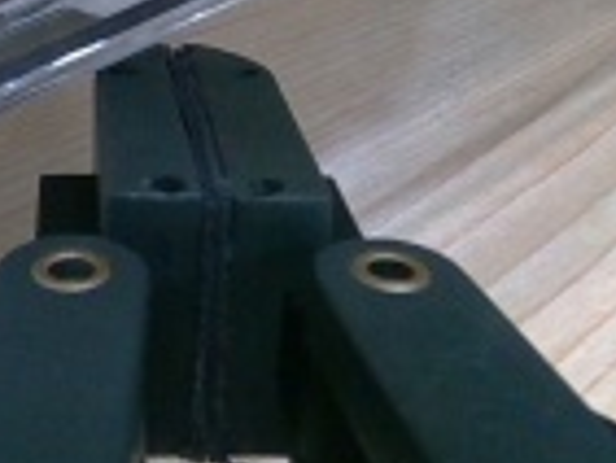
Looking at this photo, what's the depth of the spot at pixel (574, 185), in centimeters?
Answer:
21.8 centimeters
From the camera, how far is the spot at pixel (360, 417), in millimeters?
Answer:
72 millimeters
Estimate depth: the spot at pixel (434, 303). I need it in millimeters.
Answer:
78 millimeters
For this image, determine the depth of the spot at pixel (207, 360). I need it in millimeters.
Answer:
92 millimeters
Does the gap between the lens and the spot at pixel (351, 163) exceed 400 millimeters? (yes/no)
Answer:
no
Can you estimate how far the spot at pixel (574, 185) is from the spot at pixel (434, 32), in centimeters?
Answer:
4.5 centimeters
